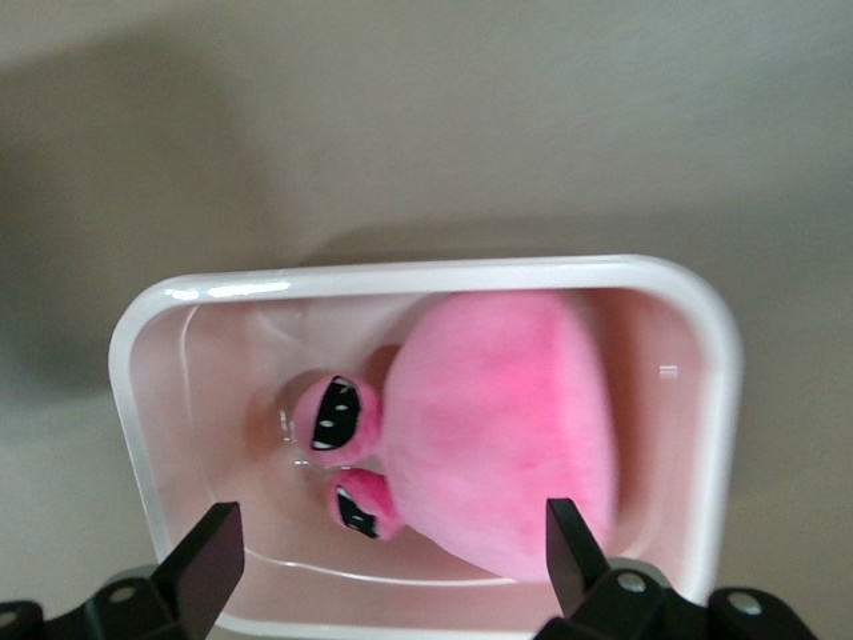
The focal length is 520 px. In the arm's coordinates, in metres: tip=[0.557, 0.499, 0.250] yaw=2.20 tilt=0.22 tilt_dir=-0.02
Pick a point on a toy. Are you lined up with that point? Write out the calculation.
Toy: pixel (487, 426)
Going straight down, the gripper lands at: (441, 354)
Offset right in the image ≈ 0.027 m
Offset up in the image ≈ -0.033 m
Image right, in the arm's axes = (cos(yaw), sin(yaw)) = (cos(2.20), sin(2.20)) = (-0.589, 0.808)
Image up, in the arm's axes = (-sin(yaw), cos(yaw)) = (-0.808, -0.589)
Move = offset right × image right + offset up × image up = 0.027 × (-0.589, 0.808) + (-0.033) × (-0.808, -0.589) = (0.011, 0.041) m
Goal = tip + move = (0.557, 0.499) + (0.011, 0.041) = (0.568, 0.540) m
Length of the move = √(0.011² + 0.041²) = 0.042 m
Lined up (within 0.02 m)? 0.042 ≥ 0.02, so no
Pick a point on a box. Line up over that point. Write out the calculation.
Box: pixel (215, 354)
Going straight down, the gripper lands at: (441, 354)
Offset right in the image ≈ -0.164 m
Offset up in the image ≈ -0.019 m
Image right, in the arm's axes = (cos(yaw), sin(yaw)) = (cos(2.20), sin(2.20)) = (-0.589, 0.808)
Image up, in the arm's axes = (-sin(yaw), cos(yaw)) = (-0.808, -0.589)
Move = offset right × image right + offset up × image up = -0.164 × (-0.589, 0.808) + (-0.019) × (-0.808, -0.589) = (0.112, -0.121) m
Goal = tip + move = (0.557, 0.499) + (0.112, -0.121) = (0.669, 0.378) m
Length of the move = √(0.112² + (-0.121)²) = 0.165 m
Already lined up (within 0.02 m)? 0.165 ≥ 0.02, so no
